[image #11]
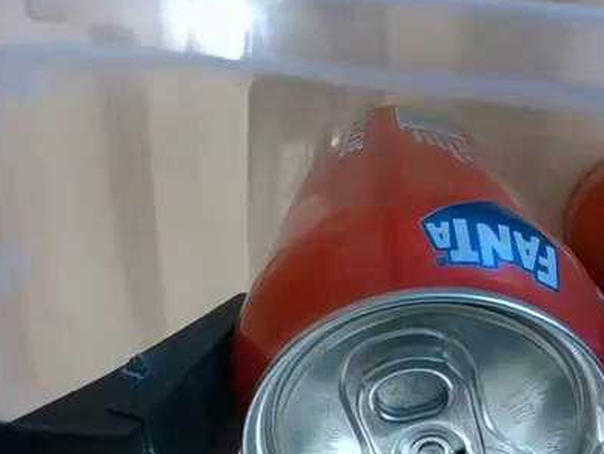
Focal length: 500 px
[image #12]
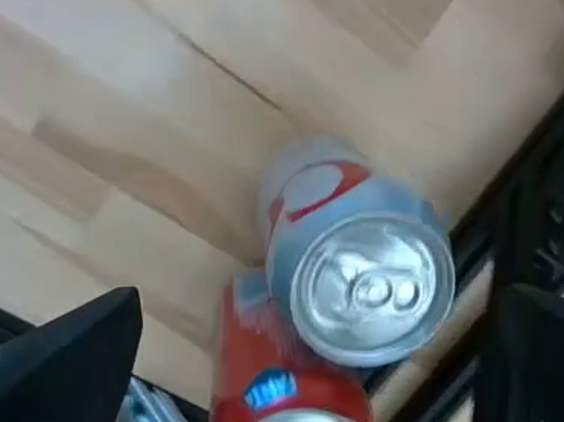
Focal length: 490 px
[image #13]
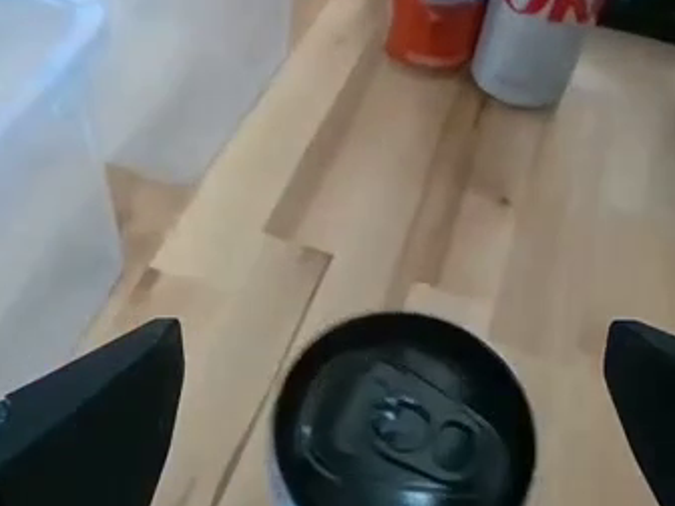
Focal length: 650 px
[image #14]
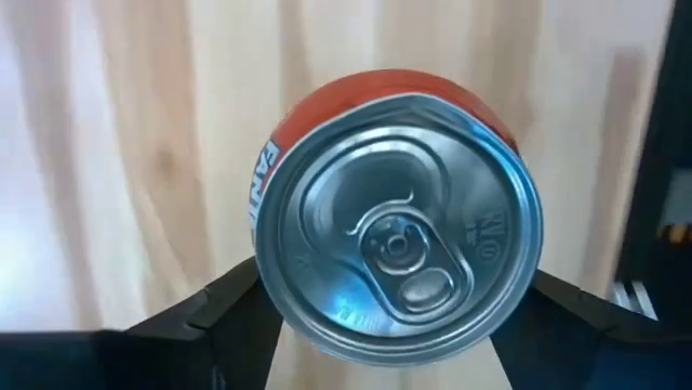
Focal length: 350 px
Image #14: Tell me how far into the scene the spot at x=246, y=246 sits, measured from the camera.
Approx. 7.8 inches
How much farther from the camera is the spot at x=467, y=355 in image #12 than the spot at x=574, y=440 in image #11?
8.9 inches
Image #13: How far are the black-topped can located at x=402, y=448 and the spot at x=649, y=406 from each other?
Approx. 1.9 inches
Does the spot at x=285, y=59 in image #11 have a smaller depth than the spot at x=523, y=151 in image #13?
Yes
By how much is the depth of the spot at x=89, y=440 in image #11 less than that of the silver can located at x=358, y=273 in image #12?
4.1 inches
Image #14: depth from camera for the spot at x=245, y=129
Approx. 7.1 inches
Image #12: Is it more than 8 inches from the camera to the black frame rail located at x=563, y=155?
Yes
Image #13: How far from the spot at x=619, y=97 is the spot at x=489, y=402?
Approx. 14.7 inches
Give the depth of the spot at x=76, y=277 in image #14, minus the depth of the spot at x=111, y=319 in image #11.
-2.6 inches
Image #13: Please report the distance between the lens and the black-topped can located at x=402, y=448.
Approx. 5.0 inches
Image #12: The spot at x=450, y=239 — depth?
Approx. 11.3 inches
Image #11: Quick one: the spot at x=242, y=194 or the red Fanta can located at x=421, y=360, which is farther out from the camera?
The spot at x=242, y=194
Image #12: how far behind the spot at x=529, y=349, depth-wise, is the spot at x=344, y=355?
Approx. 2.3 inches
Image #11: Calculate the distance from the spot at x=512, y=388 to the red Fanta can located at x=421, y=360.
Approx. 0.6 inches
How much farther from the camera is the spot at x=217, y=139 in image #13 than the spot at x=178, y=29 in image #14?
9.1 inches
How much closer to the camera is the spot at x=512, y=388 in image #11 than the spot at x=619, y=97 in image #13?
14.7 inches
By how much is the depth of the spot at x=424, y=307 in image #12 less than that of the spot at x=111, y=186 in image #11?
3.2 inches
